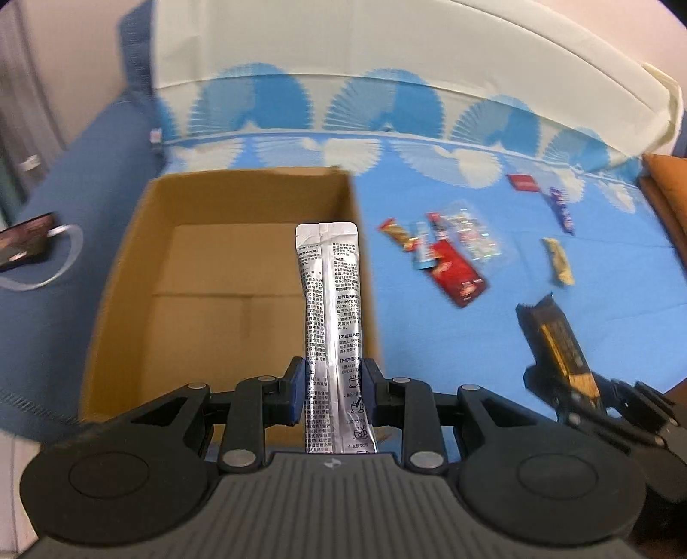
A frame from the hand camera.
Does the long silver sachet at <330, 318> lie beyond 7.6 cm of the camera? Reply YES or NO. YES
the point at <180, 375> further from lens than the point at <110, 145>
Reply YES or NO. NO
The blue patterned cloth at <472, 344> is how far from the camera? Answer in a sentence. Judging by eye, the blue patterned cloth at <472, 344> is 42.3 cm from the camera.
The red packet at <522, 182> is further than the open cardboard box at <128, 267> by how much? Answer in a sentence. Relative to the camera, the red packet at <522, 182> is deeper than the open cardboard box at <128, 267> by 30.2 cm.
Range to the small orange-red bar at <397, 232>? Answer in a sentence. The picture puts the small orange-red bar at <397, 232> at a depth of 52.2 cm.
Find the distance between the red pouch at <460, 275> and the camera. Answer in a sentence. The camera sees the red pouch at <460, 275> at a depth of 48.3 cm.
